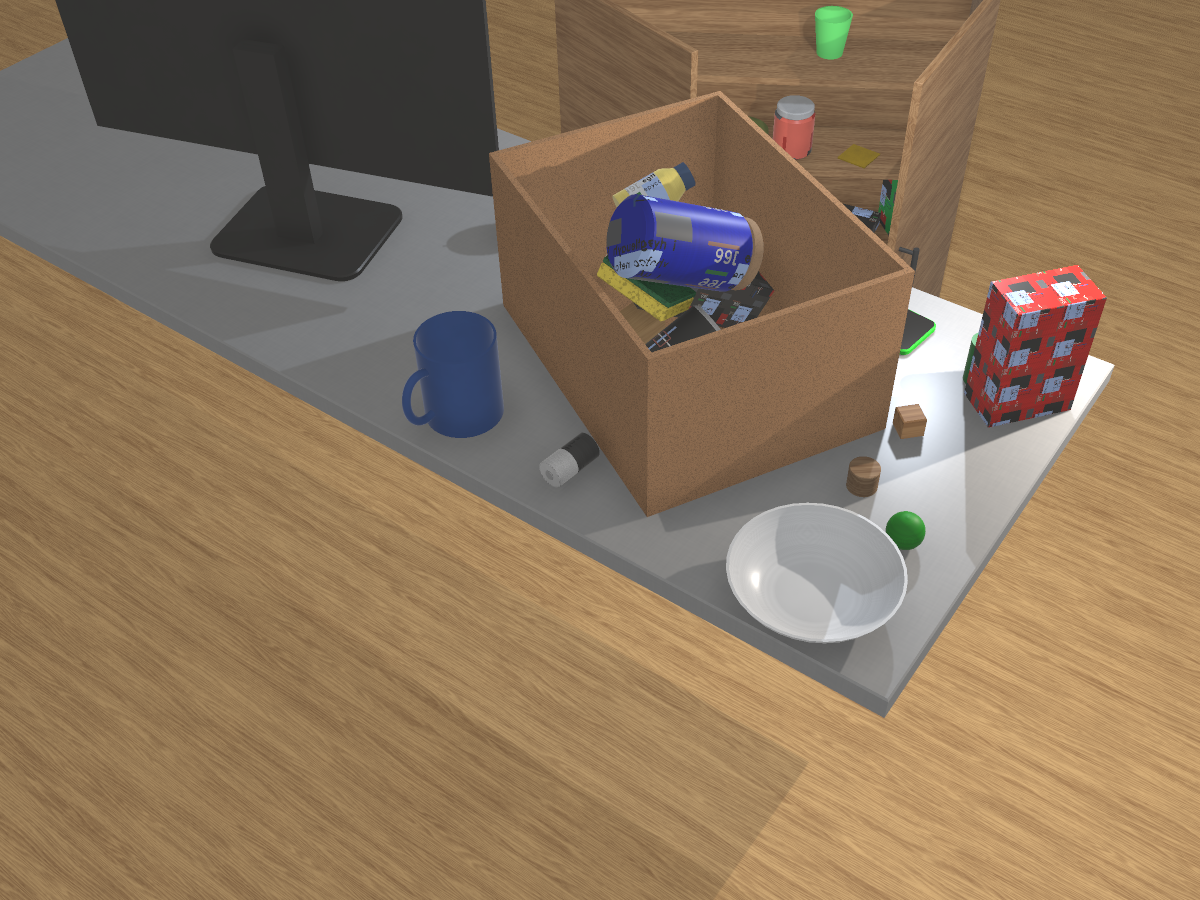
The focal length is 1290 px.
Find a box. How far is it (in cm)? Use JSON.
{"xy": [1033, 345], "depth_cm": 137.3}
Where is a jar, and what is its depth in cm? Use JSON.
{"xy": [683, 244], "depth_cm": 132.5}
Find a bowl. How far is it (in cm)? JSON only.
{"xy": [816, 572], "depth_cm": 130.2}
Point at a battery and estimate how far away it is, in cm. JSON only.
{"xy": [569, 460], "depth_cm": 138.6}
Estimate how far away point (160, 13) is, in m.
1.564
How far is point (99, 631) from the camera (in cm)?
230.2
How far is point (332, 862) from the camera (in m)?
1.978
